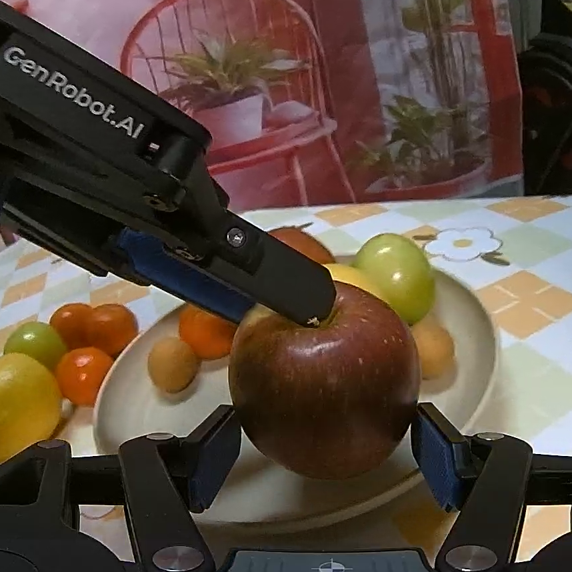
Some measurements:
**Question:** Cropping away the half of the image without the lemon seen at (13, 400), which half would be kept, left or right?
**Answer:** left

**Question:** If the wrist rolled 180 degrees so the camera is upside down, would the dark red apple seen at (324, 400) show up to the right or left of the lemon?
**Answer:** left

**Question:** If the camera's far clipping plane were pulled steadily inward, which of the lemon or the dark red apple would get clipped first?
**Answer:** the lemon

